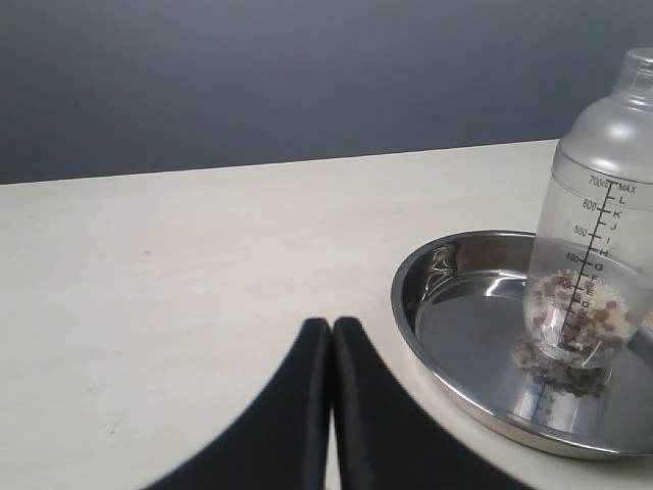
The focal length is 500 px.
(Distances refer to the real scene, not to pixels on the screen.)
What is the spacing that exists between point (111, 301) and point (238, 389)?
0.155m

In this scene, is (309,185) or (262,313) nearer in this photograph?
(262,313)

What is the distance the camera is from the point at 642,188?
0.955ft

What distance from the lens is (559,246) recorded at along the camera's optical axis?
341 mm

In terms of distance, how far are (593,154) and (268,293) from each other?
27.4 cm

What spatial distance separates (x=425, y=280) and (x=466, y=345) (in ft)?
0.223

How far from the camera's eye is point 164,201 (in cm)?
59.0

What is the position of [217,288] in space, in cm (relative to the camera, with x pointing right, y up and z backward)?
(-9.6, -5.9, -45.1)

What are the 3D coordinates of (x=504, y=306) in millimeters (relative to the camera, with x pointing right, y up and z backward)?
(158, -74, -444)

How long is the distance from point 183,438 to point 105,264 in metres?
0.222

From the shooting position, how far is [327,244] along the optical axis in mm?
516

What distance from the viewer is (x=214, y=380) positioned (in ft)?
1.175

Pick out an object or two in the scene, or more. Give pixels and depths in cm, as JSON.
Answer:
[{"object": "dish", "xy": [448, 357], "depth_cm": 38.9}]

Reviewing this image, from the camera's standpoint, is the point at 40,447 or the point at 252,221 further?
the point at 252,221

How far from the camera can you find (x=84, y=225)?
0.541 m

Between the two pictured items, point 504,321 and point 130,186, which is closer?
point 504,321

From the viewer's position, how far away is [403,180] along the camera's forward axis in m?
0.659

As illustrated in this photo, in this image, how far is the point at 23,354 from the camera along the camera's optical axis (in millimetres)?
377
